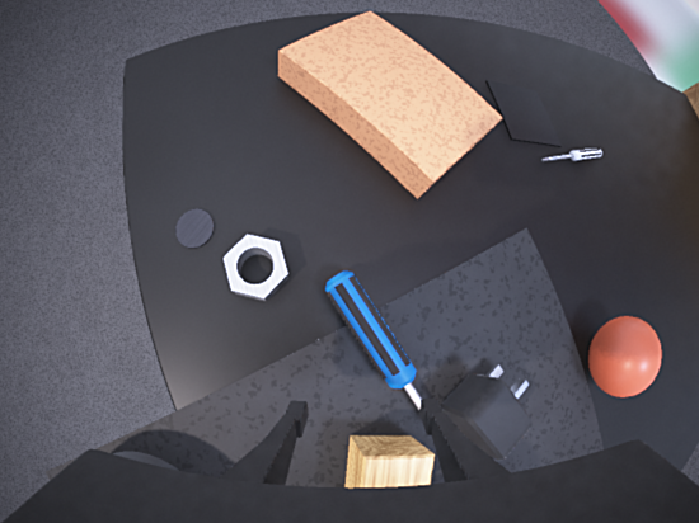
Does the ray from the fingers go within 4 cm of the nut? No
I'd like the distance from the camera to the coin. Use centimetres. 18.0 cm
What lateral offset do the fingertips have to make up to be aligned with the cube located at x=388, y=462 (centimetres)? Right: 1.3 cm
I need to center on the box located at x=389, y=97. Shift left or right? Right
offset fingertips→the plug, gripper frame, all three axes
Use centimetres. Right: 7.0 cm, down: 2.4 cm, forward: 3.3 cm
